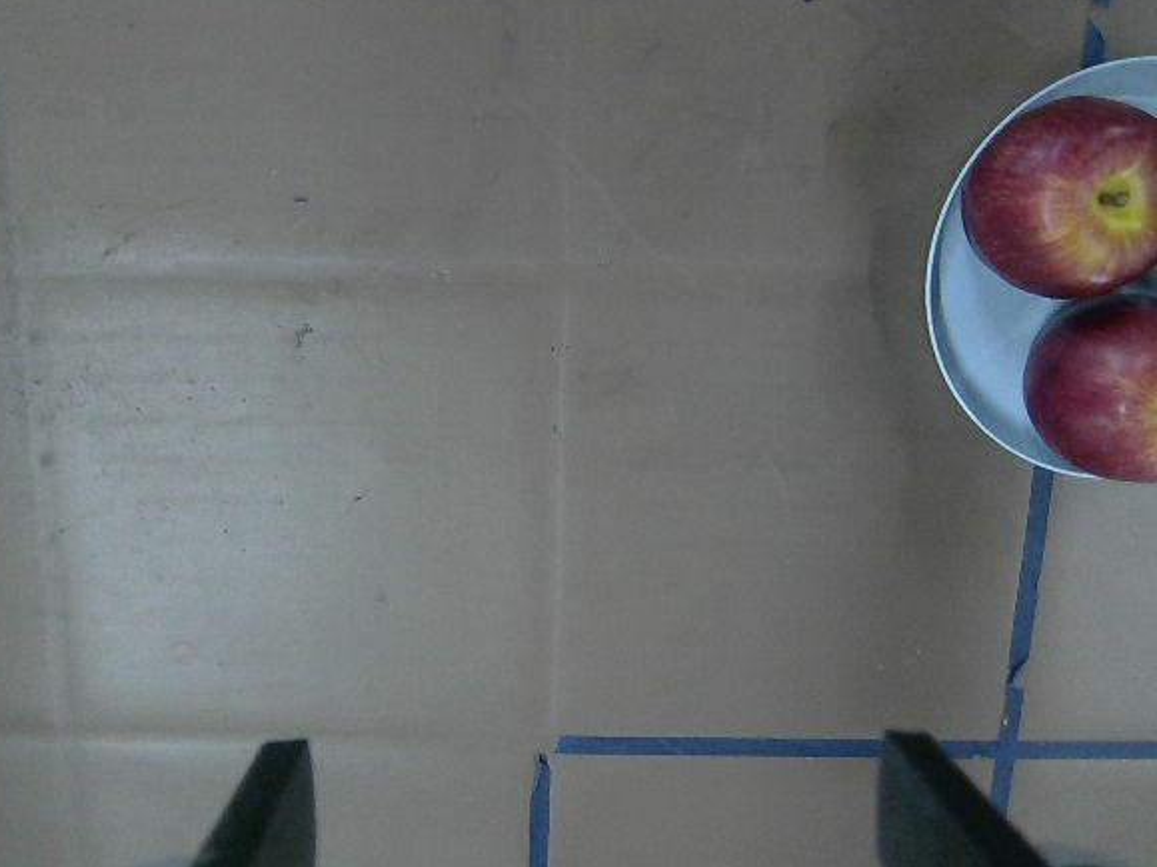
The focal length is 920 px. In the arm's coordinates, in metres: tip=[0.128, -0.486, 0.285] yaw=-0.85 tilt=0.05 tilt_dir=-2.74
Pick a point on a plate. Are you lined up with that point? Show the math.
Plate: at (986, 322)
Where the gripper would land: (558, 464)
Offset right in the image ≈ 0.195 m
Offset up in the image ≈ 0.064 m
Image right, in the arm's axes = (cos(yaw), sin(yaw)) = (cos(-0.85), sin(-0.85)) = (0.660, -0.751)
Image up, in the arm's axes = (-sin(yaw), cos(yaw)) = (0.751, 0.660)
Move = offset right · image right + offset up · image up = 0.195 · (0.660, -0.751) + 0.064 · (0.751, 0.660) = (0.177, -0.104) m
Target = tip + move = (0.128, -0.486) + (0.177, -0.104) = (0.305, -0.590) m
Length of the move = √(0.177² + (-0.104)²) = 0.205 m
Lined up (within 0.02 m)? 0.205 ≥ 0.02, so no
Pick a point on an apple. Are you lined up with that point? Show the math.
Apple: at (1062, 184)
Where the gripper would land: (558, 464)
Offset right in the image ≈ 0.191 m
Offset up in the image ≈ 0.119 m
Image right, in the arm's axes = (cos(yaw), sin(yaw)) = (cos(-0.85), sin(-0.85)) = (0.660, -0.751)
Image up, in the arm's axes = (-sin(yaw), cos(yaw)) = (0.751, 0.660)
Move = offset right · image right + offset up · image up = 0.191 · (0.660, -0.751) + 0.119 · (0.751, 0.660) = (0.215, -0.065) m
Target = tip + move = (0.128, -0.486) + (0.215, -0.065) = (0.343, -0.551) m
Length of the move = √(0.215² + (-0.065)²) = 0.225 m
Lined up (within 0.02 m)? 0.225 ≥ 0.02, so no
